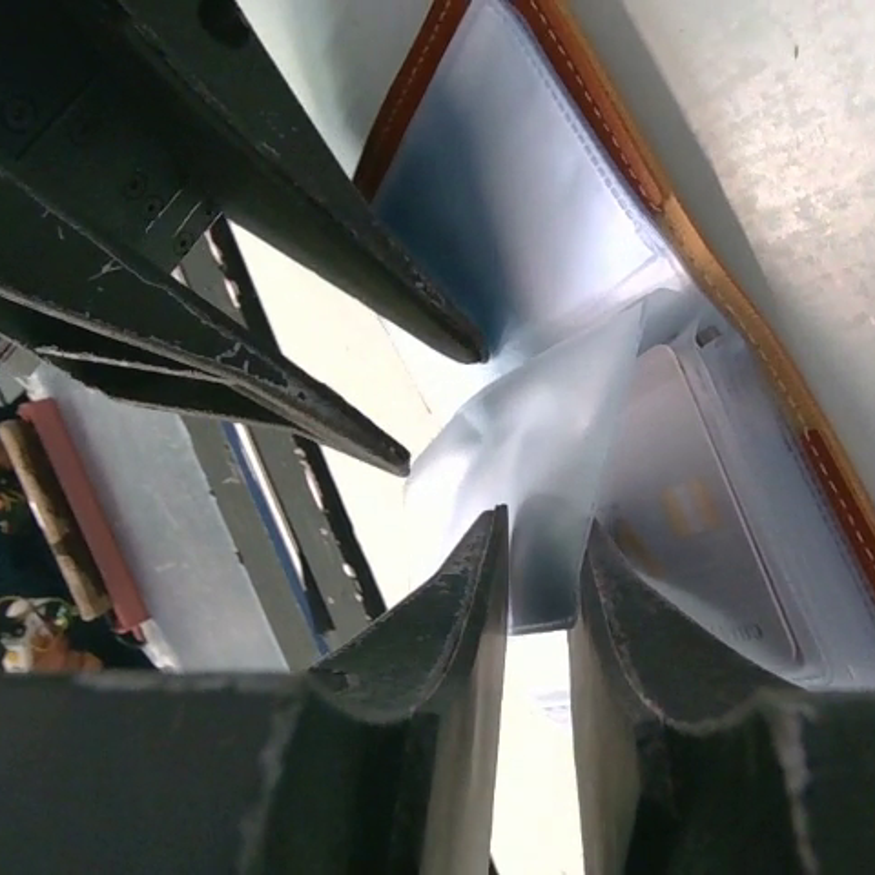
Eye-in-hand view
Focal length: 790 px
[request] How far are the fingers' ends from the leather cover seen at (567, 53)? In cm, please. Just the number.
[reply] 8.3
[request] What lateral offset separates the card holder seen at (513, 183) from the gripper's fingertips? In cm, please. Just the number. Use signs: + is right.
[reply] -0.4
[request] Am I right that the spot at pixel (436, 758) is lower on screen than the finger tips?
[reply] yes
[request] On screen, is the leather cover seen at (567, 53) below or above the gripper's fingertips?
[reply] above
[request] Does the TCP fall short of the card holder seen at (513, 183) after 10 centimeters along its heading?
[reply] no
